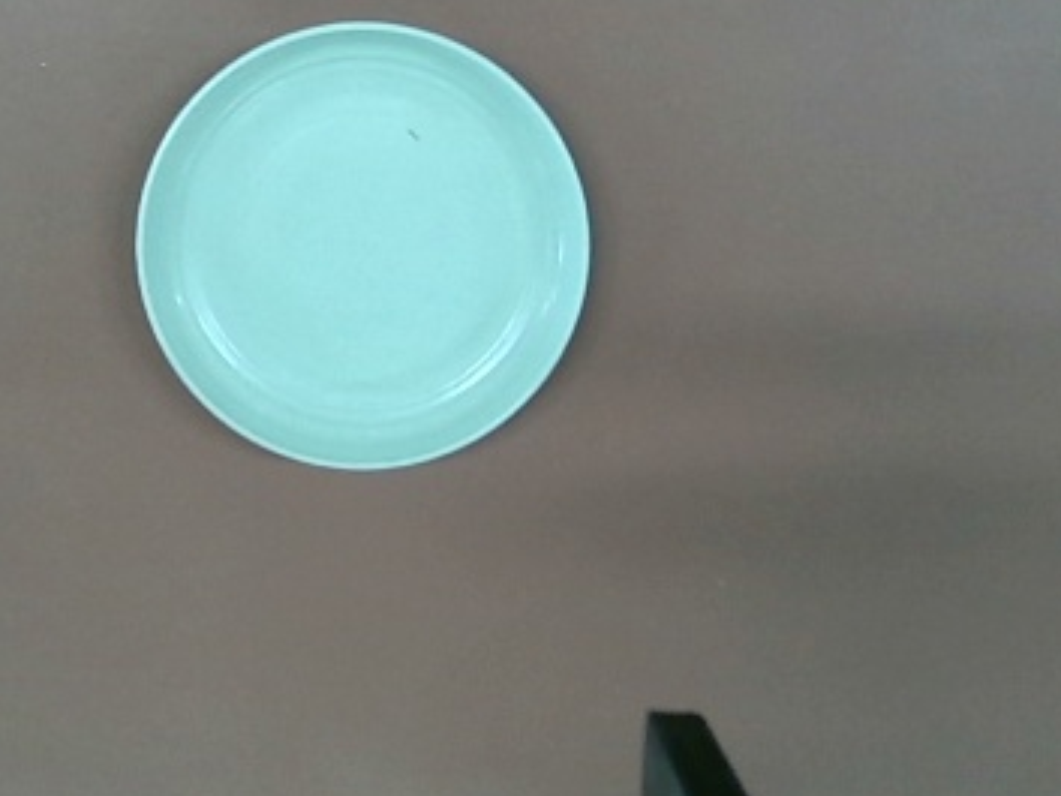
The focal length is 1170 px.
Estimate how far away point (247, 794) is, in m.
0.592
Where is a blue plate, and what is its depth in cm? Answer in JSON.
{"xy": [365, 217], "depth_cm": 52.7}
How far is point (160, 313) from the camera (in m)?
0.515
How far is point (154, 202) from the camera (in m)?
0.506
